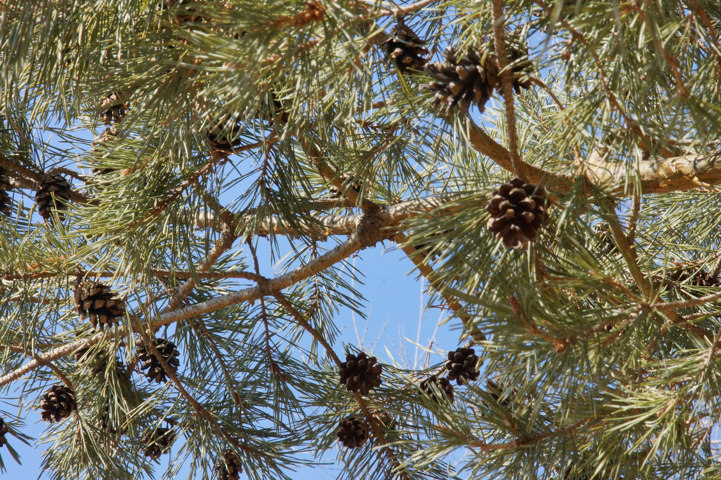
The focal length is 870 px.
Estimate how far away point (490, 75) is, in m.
0.561
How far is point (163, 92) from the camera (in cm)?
63.7
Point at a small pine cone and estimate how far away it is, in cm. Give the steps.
Position in the image: (462, 80)
Edges: (421, 85), (498, 81)
Size in the image = sqrt((498 - 421)^2 + (85 - 81)^2) = 77 px
Physical size ≈ 5.0 cm
Depth = focal length * physical size / size in the image = 870 * 5.0 / 77 = 56.5 cm
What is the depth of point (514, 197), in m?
0.538
